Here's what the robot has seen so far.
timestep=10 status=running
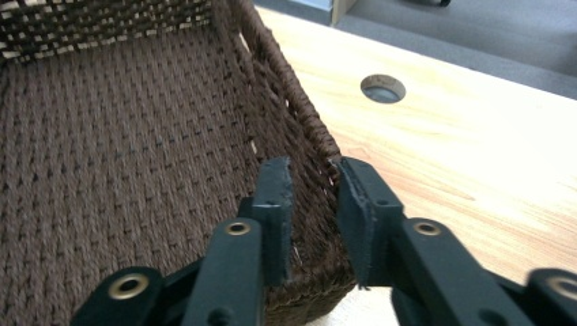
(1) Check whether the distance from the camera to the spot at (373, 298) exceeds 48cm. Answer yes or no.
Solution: no
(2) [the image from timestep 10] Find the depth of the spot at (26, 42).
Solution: 32.1cm
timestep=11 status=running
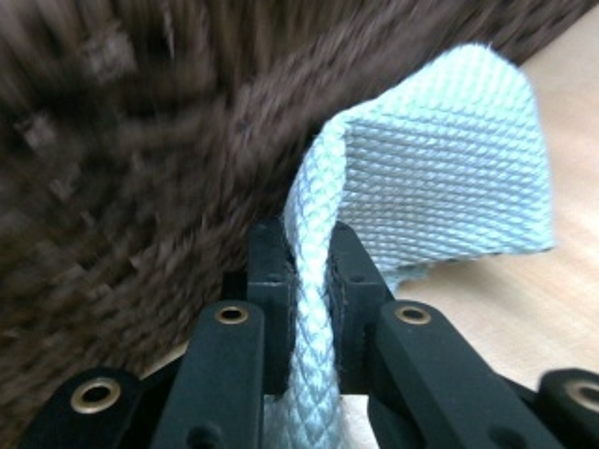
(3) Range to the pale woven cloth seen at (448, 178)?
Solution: 10.9cm
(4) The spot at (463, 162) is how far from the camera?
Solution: 10.6cm
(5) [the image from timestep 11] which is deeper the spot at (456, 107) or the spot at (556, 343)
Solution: the spot at (556, 343)
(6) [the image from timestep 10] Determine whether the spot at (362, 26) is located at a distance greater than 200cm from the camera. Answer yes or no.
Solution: no
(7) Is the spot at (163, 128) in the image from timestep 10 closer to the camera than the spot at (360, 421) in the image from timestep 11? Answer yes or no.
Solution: no
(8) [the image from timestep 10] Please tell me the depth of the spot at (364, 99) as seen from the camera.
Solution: 31.6cm
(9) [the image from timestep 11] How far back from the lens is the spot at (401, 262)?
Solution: 13.6cm
